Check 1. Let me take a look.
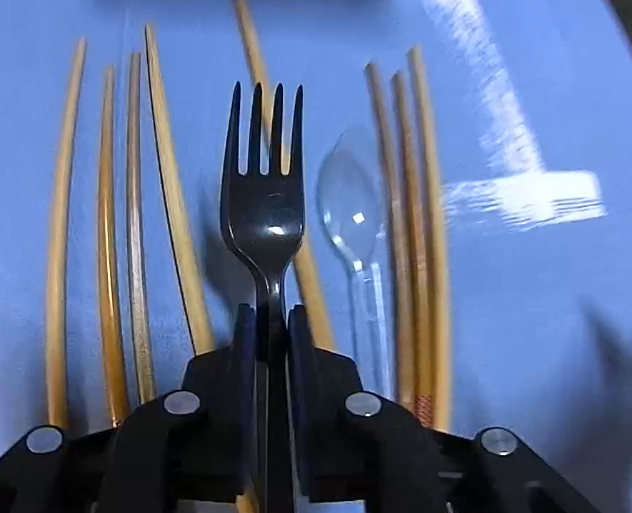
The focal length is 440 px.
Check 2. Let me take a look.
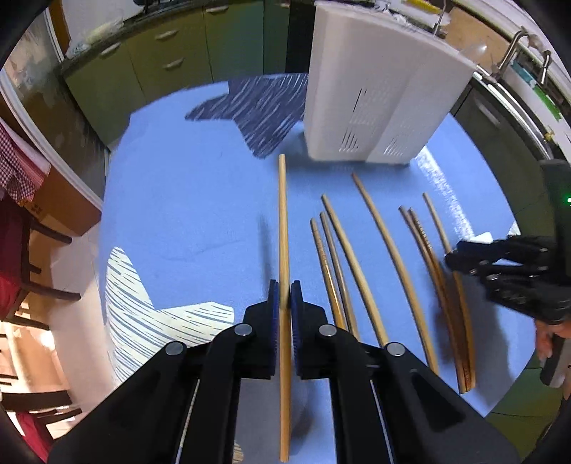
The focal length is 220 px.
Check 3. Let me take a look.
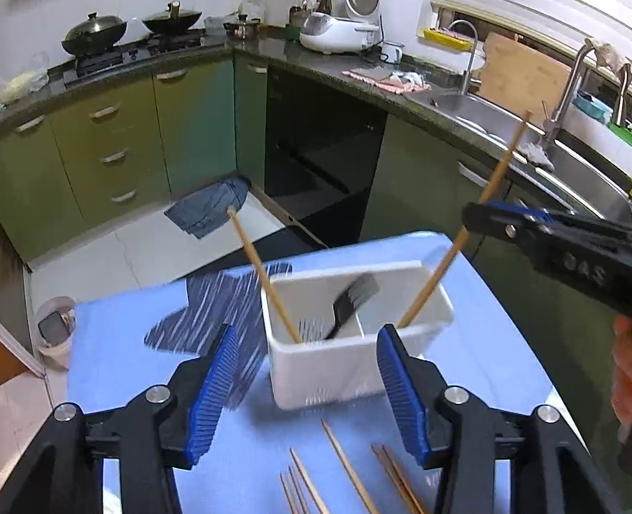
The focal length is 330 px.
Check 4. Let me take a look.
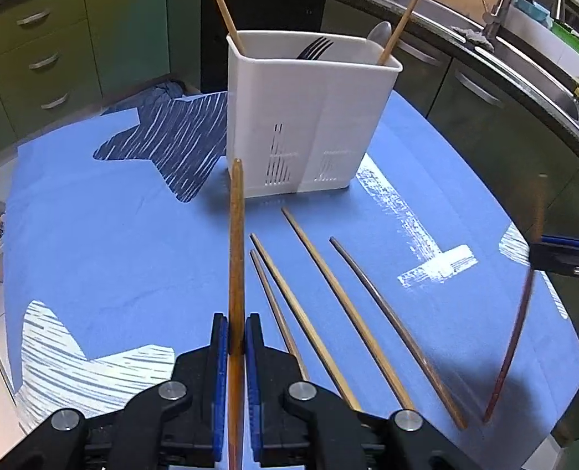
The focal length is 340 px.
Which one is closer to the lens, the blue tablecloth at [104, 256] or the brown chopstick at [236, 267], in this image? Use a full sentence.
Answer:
When the blue tablecloth at [104, 256] and the brown chopstick at [236, 267] are compared by distance to the camera, the closer is the brown chopstick.
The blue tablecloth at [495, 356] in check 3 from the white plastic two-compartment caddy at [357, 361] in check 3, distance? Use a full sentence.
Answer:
The actual distance between the blue tablecloth at [495, 356] in check 3 and the white plastic two-compartment caddy at [357, 361] in check 3 is close to 26.9 cm.
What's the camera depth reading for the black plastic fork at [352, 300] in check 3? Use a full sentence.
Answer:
The camera is separated from the black plastic fork at [352, 300] in check 3 by 26.8 cm.
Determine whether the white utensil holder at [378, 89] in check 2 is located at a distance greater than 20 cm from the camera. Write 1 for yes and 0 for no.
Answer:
0
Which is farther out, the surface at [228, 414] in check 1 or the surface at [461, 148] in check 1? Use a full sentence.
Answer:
Between the surface at [228, 414] in check 1 and the surface at [461, 148] in check 1, the greater distance from the camera belongs to the surface at [461, 148] in check 1.
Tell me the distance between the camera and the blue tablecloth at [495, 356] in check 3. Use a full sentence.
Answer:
The distance from the camera to the blue tablecloth at [495, 356] in check 3 is 39.2 cm.
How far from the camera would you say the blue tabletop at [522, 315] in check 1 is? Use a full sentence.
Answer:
The camera sees the blue tabletop at [522, 315] in check 1 at a depth of 19.6 cm.
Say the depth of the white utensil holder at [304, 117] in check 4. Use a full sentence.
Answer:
Seen from the camera, the white utensil holder at [304, 117] in check 4 lies at a depth of 27.8 cm.
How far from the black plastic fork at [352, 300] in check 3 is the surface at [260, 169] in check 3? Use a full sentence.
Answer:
distance from the surface at [260, 169] in check 3 to the black plastic fork at [352, 300] in check 3 is roughly 143.6 cm
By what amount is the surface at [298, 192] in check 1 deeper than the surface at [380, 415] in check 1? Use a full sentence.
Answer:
From the viewpoint, the surface at [298, 192] in check 1 is farther than the surface at [380, 415] in check 1 by approximately 5.6 cm.
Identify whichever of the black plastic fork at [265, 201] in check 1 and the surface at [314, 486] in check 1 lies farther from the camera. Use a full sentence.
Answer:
Of the pair the black plastic fork at [265, 201] in check 1 and the surface at [314, 486] in check 1, the one farther out is the black plastic fork at [265, 201] in check 1.
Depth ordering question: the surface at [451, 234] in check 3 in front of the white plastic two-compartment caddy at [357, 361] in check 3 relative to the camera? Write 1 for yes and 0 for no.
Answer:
0
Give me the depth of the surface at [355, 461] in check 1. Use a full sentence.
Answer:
The range from the camera to the surface at [355, 461] in check 1 is 7.4 cm.
